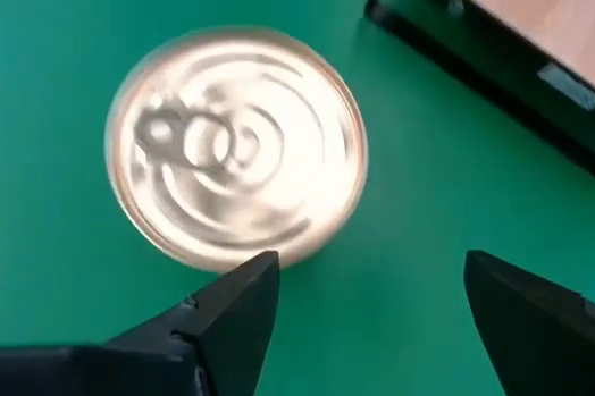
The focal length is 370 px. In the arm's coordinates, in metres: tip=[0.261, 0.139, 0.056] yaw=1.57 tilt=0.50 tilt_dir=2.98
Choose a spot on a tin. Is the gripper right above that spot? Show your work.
Tin: at (236, 149)
Where the gripper would land: (351, 262)
Gap right in the image ≈ -0.047 m
Gap up in the image ≈ 0.041 m
Image right, in the arm's axes = (cos(yaw), sin(yaw)) = (cos(1.57), sin(1.57)) = (0.001, 1.000)
Image up, in the arm's axes = (-sin(yaw), cos(yaw)) = (-1.000, 0.001)
Move = gap right · image right + gap up · image up = -0.047 · (0.001, 1.000) + 0.041 · (-1.000, 0.001) = (-0.041, -0.047) m
New position = tip + move = (0.261, 0.139) + (-0.041, -0.047) = (0.220, 0.092) m
Length of the move = √((-0.041)² + (-0.047)²) = 0.062 m
Lined up (within 0.02 m)? 0.062 ≥ 0.02, so no
